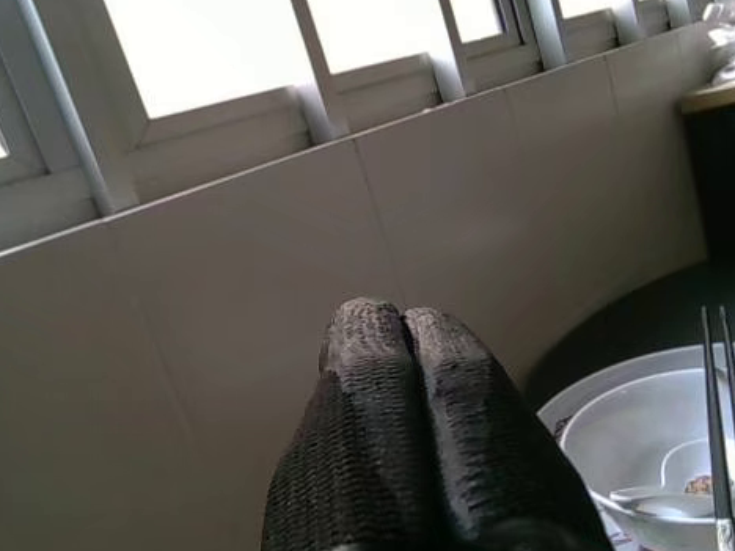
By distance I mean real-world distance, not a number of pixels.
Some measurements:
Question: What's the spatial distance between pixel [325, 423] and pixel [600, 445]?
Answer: about 336mm

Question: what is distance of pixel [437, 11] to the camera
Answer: about 630mm

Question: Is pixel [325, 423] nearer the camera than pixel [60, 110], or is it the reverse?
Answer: pixel [325, 423]

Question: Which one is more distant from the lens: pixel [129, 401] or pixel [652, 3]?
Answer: pixel [652, 3]

